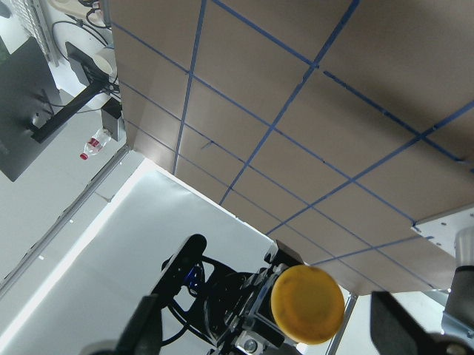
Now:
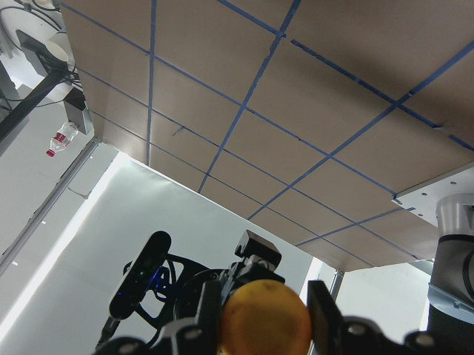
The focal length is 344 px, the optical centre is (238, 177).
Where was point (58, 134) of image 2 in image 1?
[92, 140]
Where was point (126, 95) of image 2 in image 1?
[161, 109]
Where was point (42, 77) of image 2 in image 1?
[84, 86]
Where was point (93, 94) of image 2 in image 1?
[130, 105]
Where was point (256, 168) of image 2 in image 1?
[279, 186]
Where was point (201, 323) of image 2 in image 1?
on the gripper
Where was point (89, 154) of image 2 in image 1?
[119, 160]
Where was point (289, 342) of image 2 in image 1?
moved
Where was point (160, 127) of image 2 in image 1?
[190, 140]
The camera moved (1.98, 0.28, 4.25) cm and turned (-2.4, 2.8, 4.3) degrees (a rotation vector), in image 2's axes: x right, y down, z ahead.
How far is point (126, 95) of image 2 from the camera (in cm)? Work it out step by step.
In image 1: (161, 109)
Lens distortion: small
With the camera's turn undone = (161, 109) rotated by (2.4, -2.8, -4.3) degrees = (137, 100)
Disparity in x = 137 - 126 = 11 px
Pixels from centre = 137 - 238 = -101 px
Depth = (focal length * move right - pixels from centre * move ahead) / disparity = (344 * 1.98 - (-101) * 4.25) / 11 = (681.12 - (-429.25)) / 11 = 1110.37 / 11 = 100.9 cm
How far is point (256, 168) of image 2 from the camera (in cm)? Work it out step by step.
In image 1: (279, 186)
Lens distortion: small
With the camera's turn undone = (279, 186) rotated by (2.4, -2.8, -4.3) degrees = (262, 169)
Disparity in x = 262 - 256 = 6 px, too small to triangulate
Depth by eye: about 104.6 cm
